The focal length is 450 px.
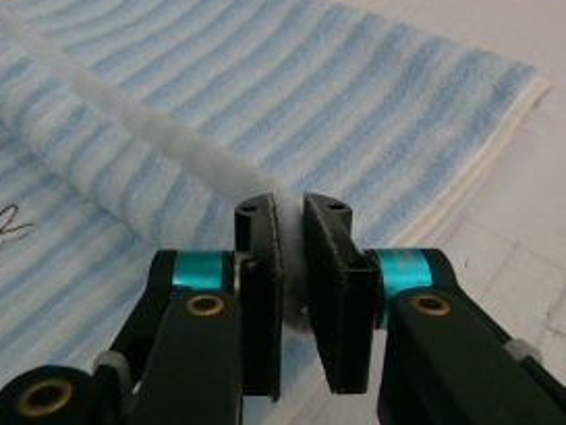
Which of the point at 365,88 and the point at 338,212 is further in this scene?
the point at 365,88

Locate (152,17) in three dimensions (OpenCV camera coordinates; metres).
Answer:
(-0.082, -0.122, 0.275)

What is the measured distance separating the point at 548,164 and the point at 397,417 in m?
0.16

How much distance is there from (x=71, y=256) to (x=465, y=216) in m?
0.15

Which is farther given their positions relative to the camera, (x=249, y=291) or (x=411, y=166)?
(x=411, y=166)

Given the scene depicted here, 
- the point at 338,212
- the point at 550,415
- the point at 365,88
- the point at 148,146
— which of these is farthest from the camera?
the point at 365,88

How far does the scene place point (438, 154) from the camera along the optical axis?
19.8 cm

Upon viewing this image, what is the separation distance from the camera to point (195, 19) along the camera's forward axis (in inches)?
10.71

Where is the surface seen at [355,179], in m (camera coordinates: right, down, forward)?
(0.029, -0.014, 0.190)

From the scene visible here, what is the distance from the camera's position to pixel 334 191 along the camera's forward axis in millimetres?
186

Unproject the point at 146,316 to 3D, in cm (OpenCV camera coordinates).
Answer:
(-2.3, 1.7, 7.2)

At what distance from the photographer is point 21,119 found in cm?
17.5

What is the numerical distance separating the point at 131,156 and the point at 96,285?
5.0cm

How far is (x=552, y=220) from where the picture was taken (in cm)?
17.7

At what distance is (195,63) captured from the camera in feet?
0.80

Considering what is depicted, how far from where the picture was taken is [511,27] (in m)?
0.26

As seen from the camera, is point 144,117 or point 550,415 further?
point 144,117

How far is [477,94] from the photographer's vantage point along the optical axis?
222mm

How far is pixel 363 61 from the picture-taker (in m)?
0.24

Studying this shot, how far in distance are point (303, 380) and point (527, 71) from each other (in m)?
0.19

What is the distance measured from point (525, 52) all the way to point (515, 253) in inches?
5.03

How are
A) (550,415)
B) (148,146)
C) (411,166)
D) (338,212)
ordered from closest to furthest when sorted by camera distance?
(550,415), (338,212), (148,146), (411,166)

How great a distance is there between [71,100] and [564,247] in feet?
0.63
